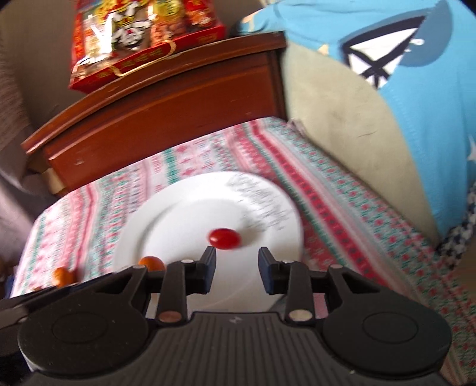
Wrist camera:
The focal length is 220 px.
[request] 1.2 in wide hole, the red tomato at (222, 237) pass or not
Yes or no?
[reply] Yes
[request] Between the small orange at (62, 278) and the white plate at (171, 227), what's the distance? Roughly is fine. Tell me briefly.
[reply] About 7 in, straight-line.
